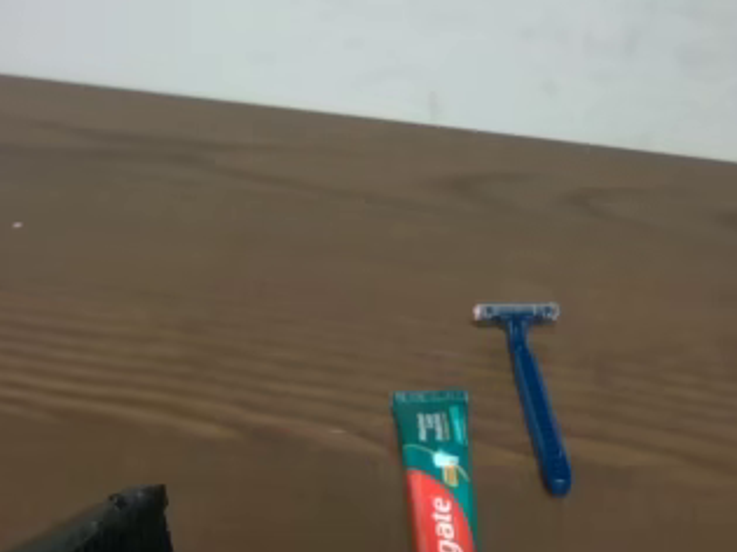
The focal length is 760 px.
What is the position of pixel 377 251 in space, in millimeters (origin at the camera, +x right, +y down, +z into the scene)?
(8, -15, 459)

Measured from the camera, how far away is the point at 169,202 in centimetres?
50.3

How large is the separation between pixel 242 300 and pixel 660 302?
0.231 meters

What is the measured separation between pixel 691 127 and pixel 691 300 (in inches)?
8.47

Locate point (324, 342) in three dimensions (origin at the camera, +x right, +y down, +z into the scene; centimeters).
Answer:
(-2.0, 3.3, 38.9)

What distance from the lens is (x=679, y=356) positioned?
37.6 centimetres

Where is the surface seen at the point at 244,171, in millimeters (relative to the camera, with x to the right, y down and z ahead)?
(-80, -71, 539)

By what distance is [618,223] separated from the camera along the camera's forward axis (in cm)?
49.1

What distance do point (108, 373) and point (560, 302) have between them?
0.747ft

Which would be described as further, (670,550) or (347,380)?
(347,380)

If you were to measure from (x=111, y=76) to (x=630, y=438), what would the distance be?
508 mm

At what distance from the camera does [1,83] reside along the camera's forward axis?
2.158 ft

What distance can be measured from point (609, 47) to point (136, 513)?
54.0 cm

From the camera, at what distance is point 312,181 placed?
0.532 meters

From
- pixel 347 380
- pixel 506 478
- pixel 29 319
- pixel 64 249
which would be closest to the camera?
pixel 506 478

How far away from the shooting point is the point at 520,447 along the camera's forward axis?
32.7cm

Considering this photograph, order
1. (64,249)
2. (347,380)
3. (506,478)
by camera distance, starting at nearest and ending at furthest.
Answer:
1. (506,478)
2. (347,380)
3. (64,249)

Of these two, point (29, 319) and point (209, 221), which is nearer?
point (29, 319)

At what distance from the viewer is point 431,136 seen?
1.964 feet

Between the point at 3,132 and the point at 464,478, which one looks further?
the point at 3,132

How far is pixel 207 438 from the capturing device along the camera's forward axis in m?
0.338

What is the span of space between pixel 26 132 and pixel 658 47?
459 millimetres

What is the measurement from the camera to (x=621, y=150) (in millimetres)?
589
